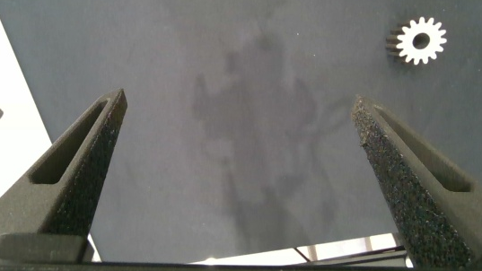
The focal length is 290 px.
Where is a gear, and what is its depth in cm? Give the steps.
Position in the image: (415, 41)
Edge pixels: (407, 24), (428, 61)
Apparent size = √((428 − 407)² + (61 − 24)²) = 43 px
True size ≈ 4.0 cm
Distance from the camera = focal length × true size ÷ apparent size = 290 × 4.0 ÷ 43 = 27.0 cm
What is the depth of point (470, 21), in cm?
28.3
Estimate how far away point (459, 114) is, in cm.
30.4
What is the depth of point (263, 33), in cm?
31.0
